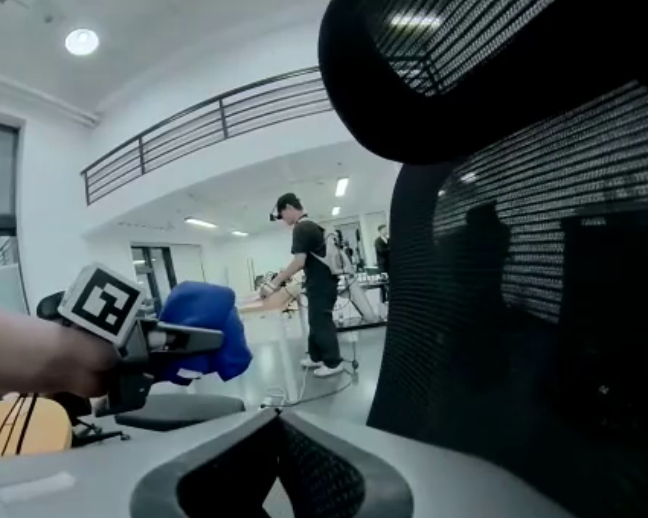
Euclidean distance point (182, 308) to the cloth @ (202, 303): 3 cm
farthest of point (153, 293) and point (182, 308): Point (153, 293)
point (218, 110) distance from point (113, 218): 239 cm
